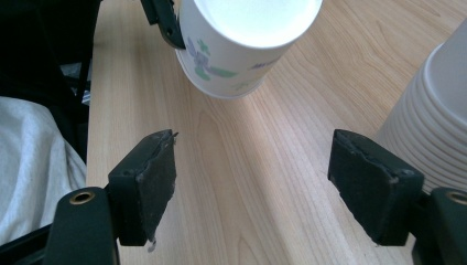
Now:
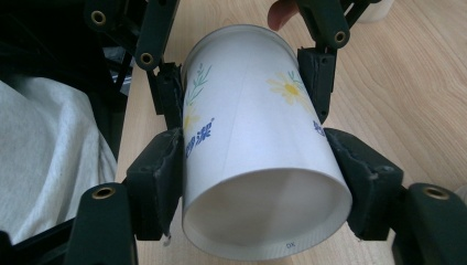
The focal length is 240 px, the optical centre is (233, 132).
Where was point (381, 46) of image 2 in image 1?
[311, 31]
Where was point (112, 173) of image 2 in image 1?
[83, 176]
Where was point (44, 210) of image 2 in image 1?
[18, 215]
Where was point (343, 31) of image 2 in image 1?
moved
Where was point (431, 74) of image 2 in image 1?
[351, 50]
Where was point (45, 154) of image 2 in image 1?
[12, 165]
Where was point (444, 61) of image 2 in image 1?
[361, 38]
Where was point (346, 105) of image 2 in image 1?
[285, 84]
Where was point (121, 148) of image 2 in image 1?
[88, 152]
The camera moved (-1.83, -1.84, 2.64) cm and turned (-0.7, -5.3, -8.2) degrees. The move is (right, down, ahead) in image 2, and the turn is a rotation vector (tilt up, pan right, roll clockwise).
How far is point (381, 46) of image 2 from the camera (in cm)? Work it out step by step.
In image 1: (311, 31)
Lens distortion: small
With the camera's turn undone = (311, 31) rotated by (0.7, 5.3, 8.2) degrees = (351, 38)
Shift in x = 351 - 381 = -30 px
Pixels from centre = 351 - 233 = 118 px
Depth = (focal length * move right - pixels from centre * move ahead) / shift = (240 * (-1.83) - 118 * 2.64) / (-30) = (-439.2 - 311.52) / (-30) = -750.72 / (-30) = 25.0 cm
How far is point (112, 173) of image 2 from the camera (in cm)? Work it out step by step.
In image 1: (83, 176)
Lens distortion: small
With the camera's turn undone = (83, 176) rotated by (0.7, 5.3, 8.2) degrees = (108, 152)
Shift in y = 152 - 173 = -21 px
Pixels from centre = 152 - 132 = 20 px
Depth = (focal length * move down - pixels from centre * move ahead) / shift = (240 * (-1.84) - 20 * 2.64) / (-21) = (-441.6 - 52.8) / (-21) = -494.4 / (-21) = 23.5 cm
